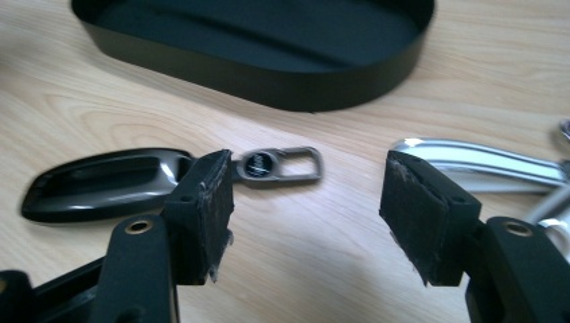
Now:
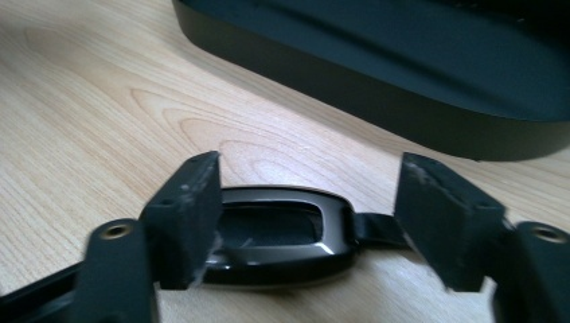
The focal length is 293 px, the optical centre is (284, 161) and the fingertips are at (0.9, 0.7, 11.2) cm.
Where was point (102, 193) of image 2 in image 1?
[12, 176]
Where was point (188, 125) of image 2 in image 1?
[89, 117]
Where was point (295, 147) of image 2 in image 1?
[169, 122]
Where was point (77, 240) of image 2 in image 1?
out of view
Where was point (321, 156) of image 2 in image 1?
[189, 126]
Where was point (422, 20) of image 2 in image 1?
[298, 7]
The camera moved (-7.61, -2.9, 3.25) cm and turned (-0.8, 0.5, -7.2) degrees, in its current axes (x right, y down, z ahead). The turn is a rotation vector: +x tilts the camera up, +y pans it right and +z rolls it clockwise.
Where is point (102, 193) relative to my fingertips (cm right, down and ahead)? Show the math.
Same point in image 1: (12, 176)
Lens distortion: small
Without the rotation = (12, 176) rotated by (0.8, -0.5, 7.2) degrees = (8, 137)
Disparity in x = 8 - 102 = -94 px
Pixels from centre = 8 - 284 = -276 px
Depth = (focal length × move right - pixels from centre × move ahead) / disparity = (293 × (-7.61) - (-276) × 3.25) / (-94) = (-2229.73 - (-897)) / (-94) = -1332.73 / (-94) = 14.2 cm
Right of the camera = (x - centre x) × depth / focal length = (102 - 284) × 14.2 / 293 = -8.8 cm
Down from the camera = (y - centre y) × depth / focal length = (193 - 161) × 14.2 / 293 = 1.6 cm
Offset = (right, down, depth) - fingertips = (-8.8, 1.6, 14.2) - (0.9, 0.7, 11.2) = (-9.7, 0.9, 3.0) cm
If I closed now, would that point be between the fingertips? no
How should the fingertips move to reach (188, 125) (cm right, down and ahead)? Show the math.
Same point in image 1: (89, 117)
Lens distortion: small
Without the rotation = (89, 117) rotated by (0.8, -0.5, 7.2) degrees = (92, 88)
Disparity in x = 92 - 188 = -96 px
Pixels from centre = 92 - 284 = -192 px
Depth = (focal length × move right - pixels from centre × move ahead) / disparity = (293 × (-7.61) - (-192) × 3.25) / (-96) = (-2229.73 - (-624)) / (-96) = -1605.73 / (-96) = 16.7 cm
Right of the camera = (x - centre x) × depth / focal length = (188 - 284) × 16.7 / 293 = -5.5 cm
Down from the camera = (y - centre y) × depth / focal length = (125 - 161) × 16.7 / 293 = -2.1 cm
Offset = (right, down, depth) - fingertips = (-5.5, -2.1, 16.7) - (0.9, 0.7, 11.2) = (-6.4, -2.8, 5.5) cm
If I closed now, would that point be between the fingertips? no
